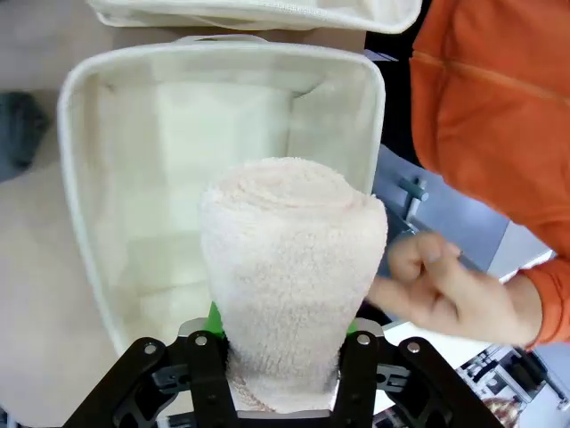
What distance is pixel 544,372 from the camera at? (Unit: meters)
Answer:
3.079 m
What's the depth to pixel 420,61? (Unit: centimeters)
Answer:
41.8 cm
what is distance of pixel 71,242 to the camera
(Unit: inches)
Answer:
11.2 in
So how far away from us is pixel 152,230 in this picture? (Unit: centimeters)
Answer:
32.0 cm
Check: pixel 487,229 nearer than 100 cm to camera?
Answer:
No
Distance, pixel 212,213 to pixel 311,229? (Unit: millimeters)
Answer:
29 mm
